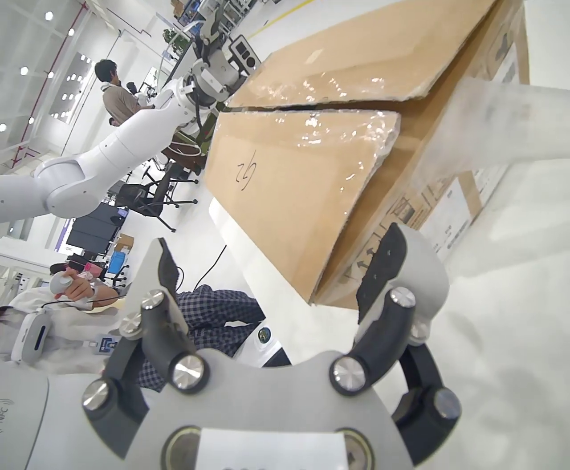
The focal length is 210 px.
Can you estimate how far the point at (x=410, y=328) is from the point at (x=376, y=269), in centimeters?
Straight line: 2.8 centimeters.
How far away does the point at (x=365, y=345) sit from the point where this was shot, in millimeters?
Depth: 62 millimeters.
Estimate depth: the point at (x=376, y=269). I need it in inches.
It's 3.5 inches away.
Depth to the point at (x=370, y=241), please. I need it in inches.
The depth is 4.9 inches.
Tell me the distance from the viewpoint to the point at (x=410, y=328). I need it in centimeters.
It's roughly 6.5 centimeters from the lens.
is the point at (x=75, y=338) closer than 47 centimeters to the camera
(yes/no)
no
